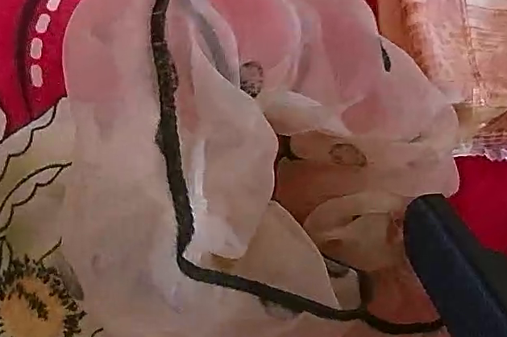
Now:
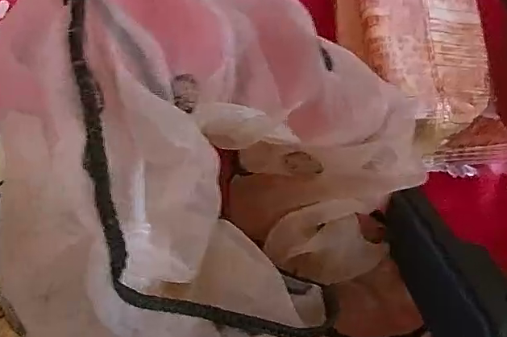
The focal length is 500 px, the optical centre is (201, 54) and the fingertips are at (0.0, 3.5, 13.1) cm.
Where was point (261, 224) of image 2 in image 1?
[302, 209]
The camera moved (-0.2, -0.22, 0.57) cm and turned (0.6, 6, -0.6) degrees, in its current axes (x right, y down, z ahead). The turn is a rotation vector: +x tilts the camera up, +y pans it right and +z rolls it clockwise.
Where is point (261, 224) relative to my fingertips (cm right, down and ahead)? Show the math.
In image 1: (302, 209)
Lens distortion: too large to triangulate
Estimated depth ≈ 9.5 cm
Right of the camera ≈ 1.2 cm
Down from the camera ≈ 3.4 cm
Offset = (right, down, depth) - fingertips = (1.2, 3.4, 9.5) - (0.0, 3.5, 13.1) = (1.2, -0.1, -3.6) cm
Between the fingers? maybe
